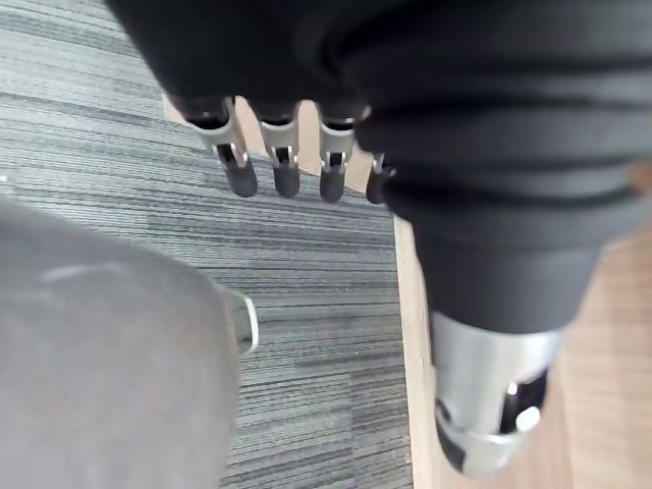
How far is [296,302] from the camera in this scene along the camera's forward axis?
51.1 centimetres

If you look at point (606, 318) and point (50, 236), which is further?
point (606, 318)

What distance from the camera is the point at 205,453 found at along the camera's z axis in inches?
3.25

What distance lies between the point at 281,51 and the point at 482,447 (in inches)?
3.38

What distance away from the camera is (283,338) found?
49.2 centimetres

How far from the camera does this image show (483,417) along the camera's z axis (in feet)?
0.187

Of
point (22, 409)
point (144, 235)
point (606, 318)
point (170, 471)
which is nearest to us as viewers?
point (22, 409)

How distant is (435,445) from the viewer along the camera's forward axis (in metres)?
0.514

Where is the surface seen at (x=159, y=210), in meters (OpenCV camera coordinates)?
(-0.254, -0.062, 0.450)

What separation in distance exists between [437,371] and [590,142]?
0.045 metres

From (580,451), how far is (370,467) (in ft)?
1.321

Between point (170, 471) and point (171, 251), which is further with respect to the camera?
point (171, 251)

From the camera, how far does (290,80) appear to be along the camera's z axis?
0.216 feet

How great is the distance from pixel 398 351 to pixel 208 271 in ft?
1.204

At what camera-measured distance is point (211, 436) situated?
3.41 inches

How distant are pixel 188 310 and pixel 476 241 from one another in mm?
79

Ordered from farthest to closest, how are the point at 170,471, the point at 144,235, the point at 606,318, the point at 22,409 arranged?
1. the point at 606,318
2. the point at 144,235
3. the point at 170,471
4. the point at 22,409

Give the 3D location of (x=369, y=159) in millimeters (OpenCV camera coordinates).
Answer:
(50, -132, 436)

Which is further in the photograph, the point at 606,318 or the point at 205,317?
the point at 606,318

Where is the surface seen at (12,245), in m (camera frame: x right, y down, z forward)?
(-0.064, -0.002, 0.061)

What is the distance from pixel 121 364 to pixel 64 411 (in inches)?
0.45

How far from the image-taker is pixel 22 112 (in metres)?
0.405

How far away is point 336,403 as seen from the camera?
51.0 cm
